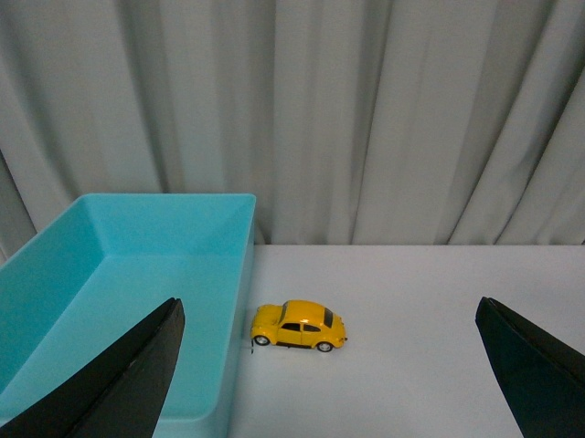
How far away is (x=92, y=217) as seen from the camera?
0.51 meters

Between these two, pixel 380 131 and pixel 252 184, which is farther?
pixel 252 184

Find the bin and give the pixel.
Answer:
(137, 229)

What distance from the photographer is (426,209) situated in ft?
1.75

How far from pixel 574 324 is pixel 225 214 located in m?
0.47

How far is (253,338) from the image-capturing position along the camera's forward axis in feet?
1.31

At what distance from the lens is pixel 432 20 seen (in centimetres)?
38.4

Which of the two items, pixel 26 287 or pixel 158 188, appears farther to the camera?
pixel 158 188

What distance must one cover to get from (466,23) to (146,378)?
453mm

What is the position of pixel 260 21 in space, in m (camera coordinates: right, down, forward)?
(-0.034, -0.224, 0.399)

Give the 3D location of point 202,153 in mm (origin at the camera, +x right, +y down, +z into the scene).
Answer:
(-117, -92, 477)

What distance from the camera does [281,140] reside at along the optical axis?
0.46m

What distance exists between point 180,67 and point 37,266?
10.90 inches

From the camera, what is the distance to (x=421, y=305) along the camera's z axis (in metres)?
0.47

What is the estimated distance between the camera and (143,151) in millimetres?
471

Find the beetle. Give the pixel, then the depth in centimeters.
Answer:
(300, 326), 38.8 centimeters

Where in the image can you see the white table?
(438, 365)

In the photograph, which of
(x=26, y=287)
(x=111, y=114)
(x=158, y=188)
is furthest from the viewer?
(x=158, y=188)

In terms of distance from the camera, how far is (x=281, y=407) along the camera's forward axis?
0.35 meters

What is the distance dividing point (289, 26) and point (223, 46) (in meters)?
0.08
